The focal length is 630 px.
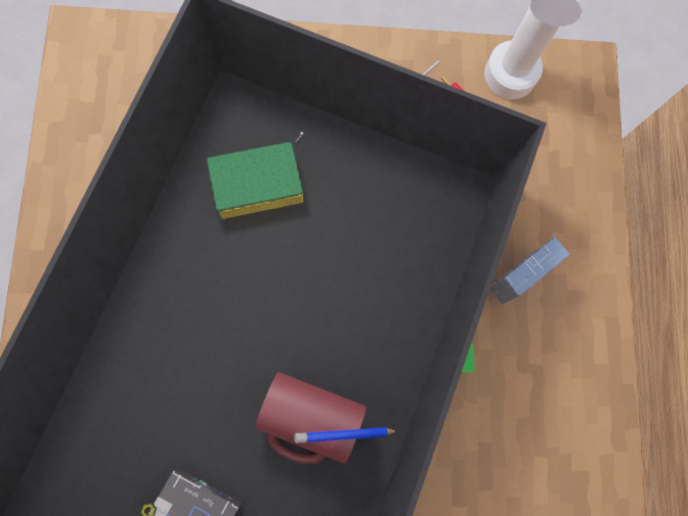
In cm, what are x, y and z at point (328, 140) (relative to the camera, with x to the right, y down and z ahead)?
(-2.0, -15.2, 81.9)

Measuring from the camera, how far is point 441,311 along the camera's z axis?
77.7 centimetres

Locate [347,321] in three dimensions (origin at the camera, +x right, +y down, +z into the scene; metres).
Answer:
(0.005, 0.078, 0.771)

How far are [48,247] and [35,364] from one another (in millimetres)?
186

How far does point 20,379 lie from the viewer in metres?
0.629

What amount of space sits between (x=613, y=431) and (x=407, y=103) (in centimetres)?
46.6

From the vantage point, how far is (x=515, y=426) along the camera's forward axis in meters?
0.754

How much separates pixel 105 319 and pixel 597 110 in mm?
689

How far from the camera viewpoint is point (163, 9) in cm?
161.7

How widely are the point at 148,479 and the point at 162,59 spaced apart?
0.461 metres

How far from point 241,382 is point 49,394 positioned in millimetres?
206

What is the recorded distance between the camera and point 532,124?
65.6 cm

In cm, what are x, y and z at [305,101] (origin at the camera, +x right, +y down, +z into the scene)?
(-4.9, -20.3, 82.2)

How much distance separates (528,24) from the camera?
71.4 cm

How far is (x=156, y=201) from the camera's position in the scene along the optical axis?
793 mm

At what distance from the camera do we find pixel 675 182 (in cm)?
101.7

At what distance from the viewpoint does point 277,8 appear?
1630 mm

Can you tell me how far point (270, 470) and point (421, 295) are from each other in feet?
0.894
